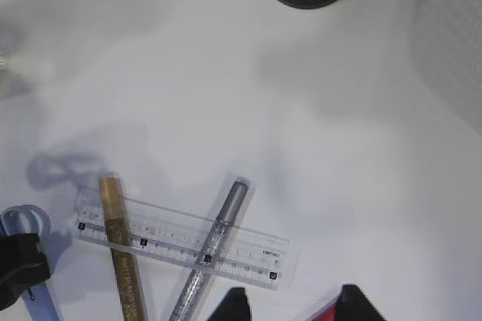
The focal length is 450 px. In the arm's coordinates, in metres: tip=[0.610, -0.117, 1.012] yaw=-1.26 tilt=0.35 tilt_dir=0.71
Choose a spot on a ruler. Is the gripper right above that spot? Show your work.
Ruler: pixel (168, 235)
Going straight down, the gripper lands at: (325, 206)
Gap right in the image ≈ -0.119 m
Gap up in the image ≈ -0.023 m
Image right, in the arm's axes = (cos(yaw), sin(yaw)) = (cos(-1.26), sin(-1.26)) = (0.306, -0.952)
Image up, in the arm's axes = (-sin(yaw), cos(yaw)) = (0.952, 0.306)
Move = gap right × image right + gap up × image up = -0.119 × (0.306, -0.952) + (-0.023) × (0.952, 0.306) = (-0.058, 0.106) m
New position = tip + move = (0.610, -0.117) + (-0.058, 0.106) = (0.552, -0.011) m
Length of the move = √((-0.058)² + 0.106²) = 0.121 m
Lined up (within 0.02 m)? 0.121 ≥ 0.02, so no
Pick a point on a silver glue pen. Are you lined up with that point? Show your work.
Silver glue pen: pixel (197, 281)
Going straight down, the gripper lands at: (325, 206)
Gap right in the image ≈ -0.096 m
Gap up in the image ≈ -0.057 m
Image right, in the arm's axes = (cos(yaw), sin(yaw)) = (cos(-1.26), sin(-1.26)) = (0.306, -0.952)
Image up, in the arm's axes = (-sin(yaw), cos(yaw)) = (0.952, 0.306)
Move = gap right × image right + gap up × image up = -0.096 × (0.306, -0.952) + (-0.057) × (0.952, 0.306) = (-0.084, 0.074) m
New position = tip + move = (0.610, -0.117) + (-0.084, 0.074) = (0.526, -0.043) m
Length of the move = √((-0.084)² + 0.074²) = 0.112 m
Lined up (within 0.02 m)? 0.112 ≥ 0.02, so no
